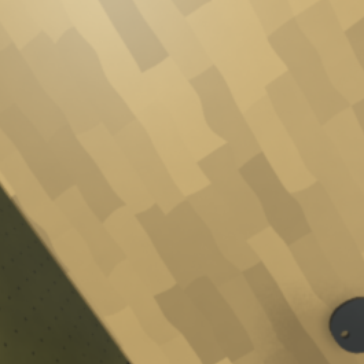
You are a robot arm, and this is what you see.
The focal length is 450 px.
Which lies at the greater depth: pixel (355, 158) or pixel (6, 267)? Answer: Pixel (6, 267).
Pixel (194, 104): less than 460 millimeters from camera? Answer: Yep.
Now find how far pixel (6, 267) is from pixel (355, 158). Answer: 742 millimeters.
